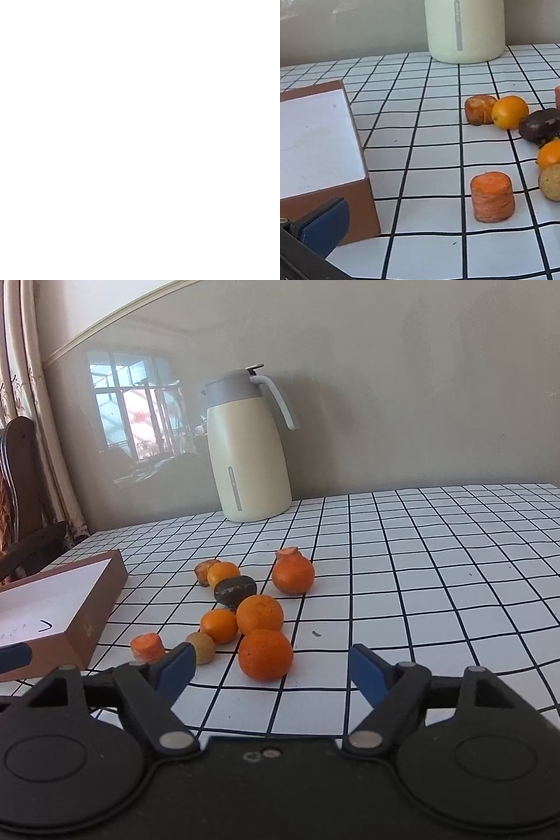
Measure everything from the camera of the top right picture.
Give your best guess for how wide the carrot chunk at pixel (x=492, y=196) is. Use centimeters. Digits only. 2.8
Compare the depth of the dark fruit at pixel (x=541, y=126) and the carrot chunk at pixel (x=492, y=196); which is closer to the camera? carrot chunk
